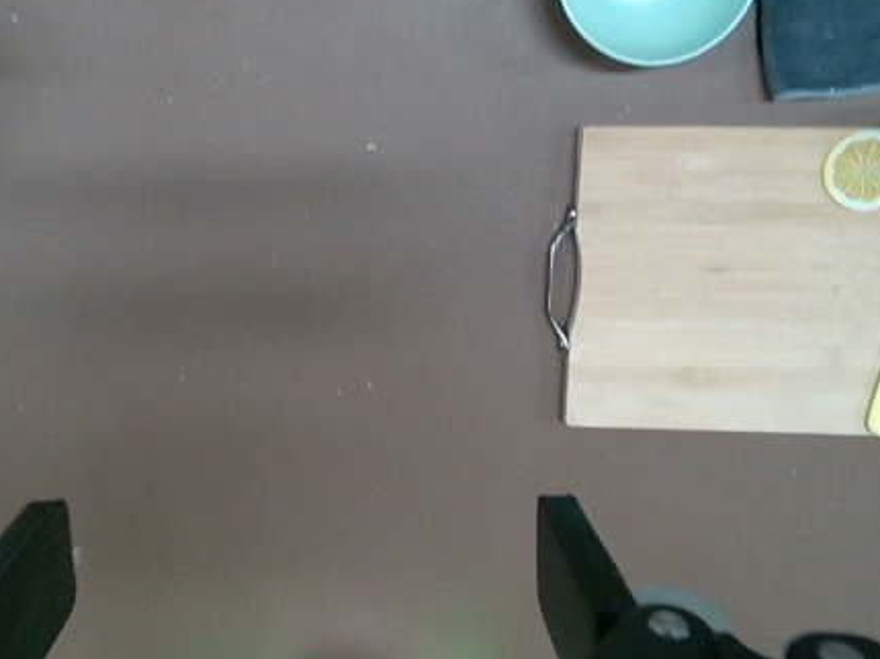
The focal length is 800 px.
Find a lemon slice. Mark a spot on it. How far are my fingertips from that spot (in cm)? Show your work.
Where the fingertips would meet: at (306, 510), depth ≈ 16.4 cm
Lemon slice: at (866, 168), depth ≈ 57.1 cm
Forward = object depth - fingertip depth = 57.1 - 16.4 = 40.7 cm
Right of the fingertips ≈ 38.0 cm
Down from the fingertips ≈ -9.9 cm
Distance = √(forward² + right² + down²) = √(40.7² + 38.0² + (-9.9)²) = 56.6 cm
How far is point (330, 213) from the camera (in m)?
0.62
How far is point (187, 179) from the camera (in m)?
0.62
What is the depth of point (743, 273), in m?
0.59
